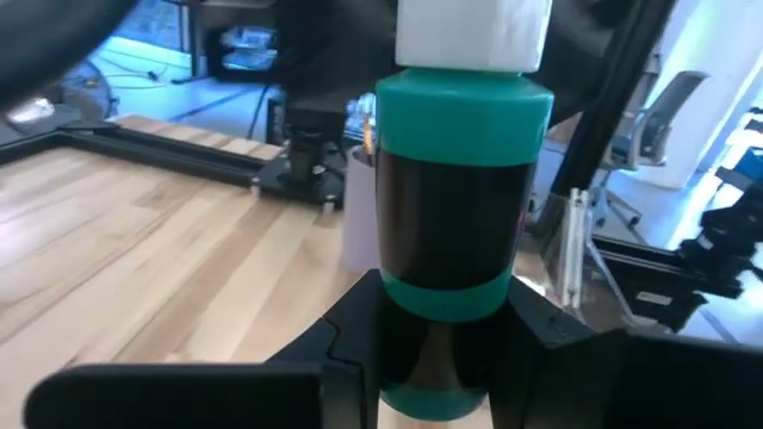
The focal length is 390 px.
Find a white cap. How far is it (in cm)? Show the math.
Location: (467, 35)
Edges: (397, 36), (545, 36)
Size in the image = 545 − 397 = 148 px
True size ≈ 2.8 cm
Depth = focal length × true size ÷ size in the image = 390 × 2.8 ÷ 148 = 7.4 cm
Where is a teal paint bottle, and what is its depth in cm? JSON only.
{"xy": [461, 112], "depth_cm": 6.6}
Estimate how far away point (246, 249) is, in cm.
43.6
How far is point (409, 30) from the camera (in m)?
0.072
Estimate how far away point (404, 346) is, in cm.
8.7
